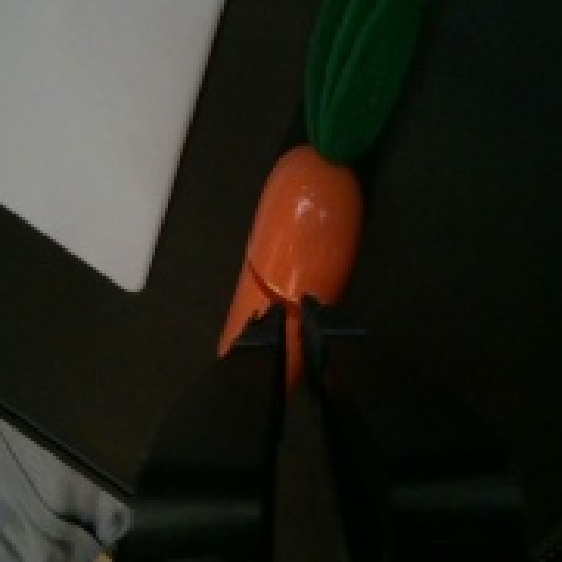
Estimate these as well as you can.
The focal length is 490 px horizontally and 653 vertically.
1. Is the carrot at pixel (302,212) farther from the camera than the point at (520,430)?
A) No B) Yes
A)
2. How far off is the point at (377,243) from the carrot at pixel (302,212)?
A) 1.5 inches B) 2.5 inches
A)
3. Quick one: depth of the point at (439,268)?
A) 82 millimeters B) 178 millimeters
B)
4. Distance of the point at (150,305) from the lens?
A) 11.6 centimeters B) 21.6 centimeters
B)
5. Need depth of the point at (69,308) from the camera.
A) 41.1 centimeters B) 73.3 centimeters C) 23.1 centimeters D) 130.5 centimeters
C)
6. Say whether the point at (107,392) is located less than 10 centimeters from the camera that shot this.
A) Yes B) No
B)
